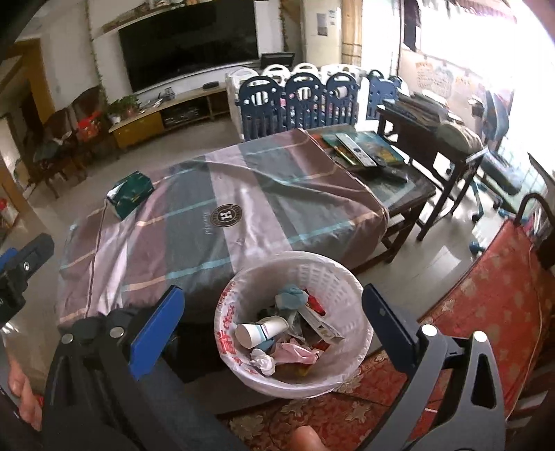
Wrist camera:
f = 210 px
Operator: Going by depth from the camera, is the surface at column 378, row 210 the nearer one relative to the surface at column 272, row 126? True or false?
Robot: true
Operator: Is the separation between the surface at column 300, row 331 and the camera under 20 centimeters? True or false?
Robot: false
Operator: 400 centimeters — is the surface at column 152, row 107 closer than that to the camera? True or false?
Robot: true
